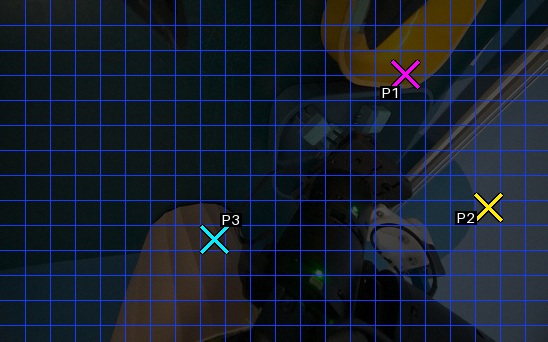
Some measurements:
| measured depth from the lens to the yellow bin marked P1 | 230 millimeters |
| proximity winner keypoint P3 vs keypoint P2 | keypoint P3 |
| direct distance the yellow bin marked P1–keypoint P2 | 276 millimeters |
